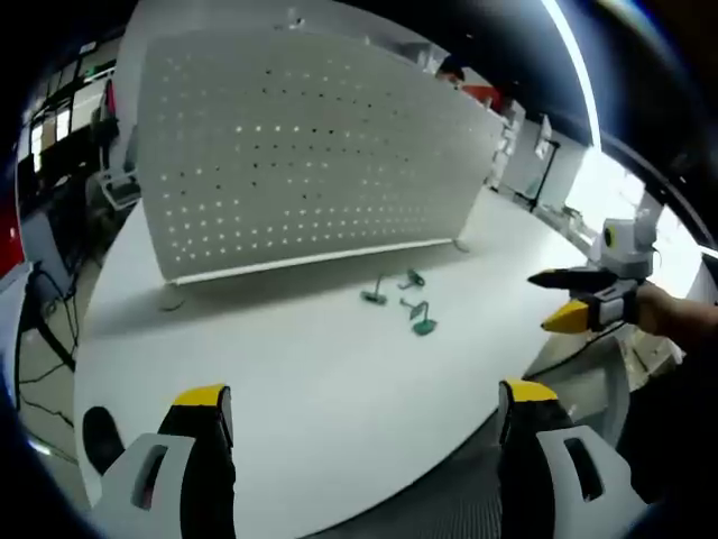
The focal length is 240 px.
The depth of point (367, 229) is 457 mm.
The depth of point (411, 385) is 281 mm.
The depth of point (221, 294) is 321 mm.
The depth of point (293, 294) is 360 mm.
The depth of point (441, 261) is 547 mm.
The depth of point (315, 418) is 223 mm.
